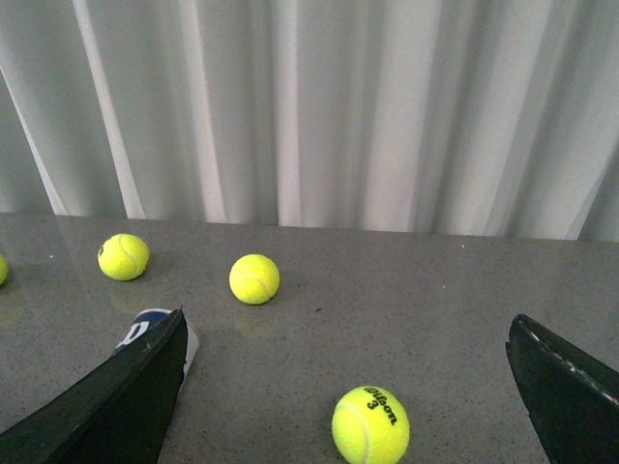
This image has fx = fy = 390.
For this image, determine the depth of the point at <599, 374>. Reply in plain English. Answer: In camera coordinates, the point at <599, 374> has a depth of 7.5 centimetres.
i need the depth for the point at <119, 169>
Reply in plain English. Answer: The photo places the point at <119, 169> at a depth of 69.3 centimetres.
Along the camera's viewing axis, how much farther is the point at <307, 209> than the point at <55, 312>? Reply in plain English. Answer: The point at <307, 209> is farther from the camera than the point at <55, 312> by 20.4 centimetres.
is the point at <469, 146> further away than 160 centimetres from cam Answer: no
